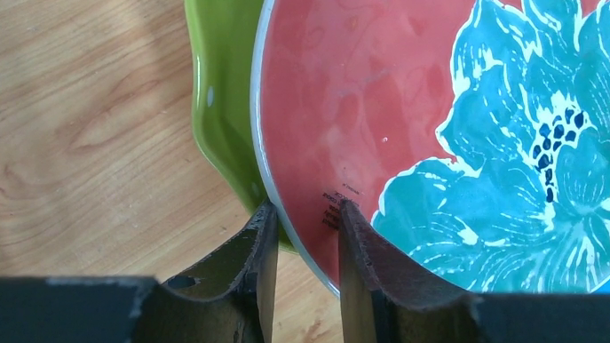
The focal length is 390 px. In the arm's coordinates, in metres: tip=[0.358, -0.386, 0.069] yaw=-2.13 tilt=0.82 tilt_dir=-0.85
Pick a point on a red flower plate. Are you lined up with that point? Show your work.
Red flower plate: at (357, 78)
Where the gripper would land, going straight down: (310, 206)
Error right in the image ≈ 0.016 m
Error up in the image ≈ 0.049 m
Image right, in the arm's axes = (cos(yaw), sin(yaw)) = (cos(-2.13), sin(-2.13)) = (-0.531, -0.848)
Image up, in the arm's axes = (-sin(yaw), cos(yaw)) = (0.848, -0.531)
Move = error right × image right + error up × image up = 0.016 × (-0.531, -0.848) + 0.049 × (0.848, -0.531) = (0.033, -0.040) m
New position = tip + move = (0.358, -0.386) + (0.033, -0.040) = (0.391, -0.426) m
Length of the move = √(0.033² + (-0.040)²) = 0.052 m
Lined up (within 0.02 m)? 0.052 ≥ 0.02, so no
